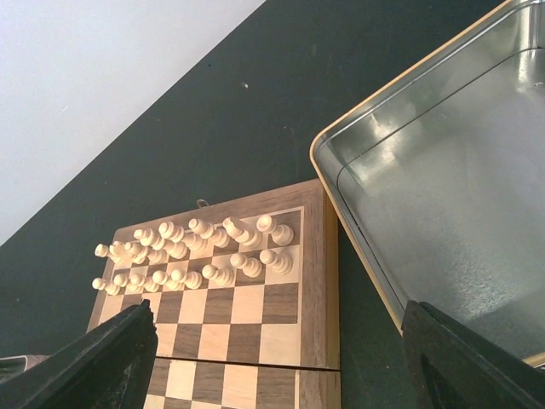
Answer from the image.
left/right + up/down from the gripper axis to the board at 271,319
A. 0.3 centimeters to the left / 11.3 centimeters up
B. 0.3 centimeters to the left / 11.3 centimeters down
B.
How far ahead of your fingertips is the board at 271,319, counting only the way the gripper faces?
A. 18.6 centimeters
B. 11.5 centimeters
B.
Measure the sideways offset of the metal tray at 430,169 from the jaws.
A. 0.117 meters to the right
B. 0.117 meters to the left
A.
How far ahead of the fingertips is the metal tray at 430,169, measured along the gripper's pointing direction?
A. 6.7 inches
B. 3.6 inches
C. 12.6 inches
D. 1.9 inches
A.
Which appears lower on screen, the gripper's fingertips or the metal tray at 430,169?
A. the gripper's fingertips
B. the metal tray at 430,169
A.
